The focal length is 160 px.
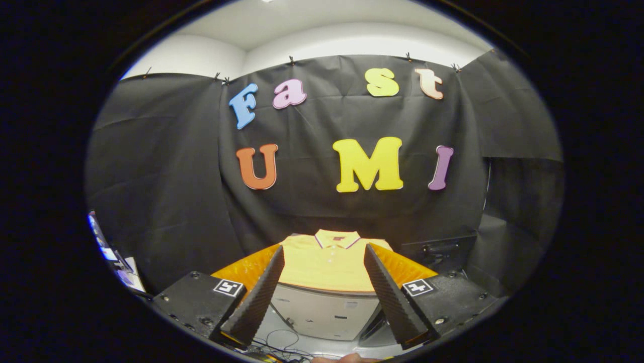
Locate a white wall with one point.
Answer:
(351,43)

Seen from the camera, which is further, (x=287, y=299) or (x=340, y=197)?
(x=340, y=197)

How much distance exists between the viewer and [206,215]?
837mm

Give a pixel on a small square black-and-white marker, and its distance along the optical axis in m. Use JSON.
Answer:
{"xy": [229, 288], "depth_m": 0.059}

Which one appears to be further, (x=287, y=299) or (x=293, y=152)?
(x=293, y=152)

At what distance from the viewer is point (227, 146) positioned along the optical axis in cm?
93.6

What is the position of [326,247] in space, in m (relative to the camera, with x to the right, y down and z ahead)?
(-0.001, 0.242, 0.500)

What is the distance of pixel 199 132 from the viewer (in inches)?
30.07

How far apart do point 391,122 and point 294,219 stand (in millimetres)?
848

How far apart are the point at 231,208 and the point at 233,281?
1166 millimetres

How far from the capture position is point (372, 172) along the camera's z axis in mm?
796

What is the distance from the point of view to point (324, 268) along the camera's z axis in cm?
39.0

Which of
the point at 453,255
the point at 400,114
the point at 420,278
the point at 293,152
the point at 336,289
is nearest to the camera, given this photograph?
the point at 420,278

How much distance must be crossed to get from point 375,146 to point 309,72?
0.651 meters

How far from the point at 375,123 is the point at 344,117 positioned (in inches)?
6.30

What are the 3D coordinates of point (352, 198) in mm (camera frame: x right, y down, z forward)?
(141, 91, 862)

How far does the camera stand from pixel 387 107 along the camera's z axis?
0.703 meters

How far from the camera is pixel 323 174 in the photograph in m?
0.860

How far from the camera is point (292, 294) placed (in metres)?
0.327

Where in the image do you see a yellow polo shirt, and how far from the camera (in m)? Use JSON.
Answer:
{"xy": [327, 262], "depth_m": 0.419}
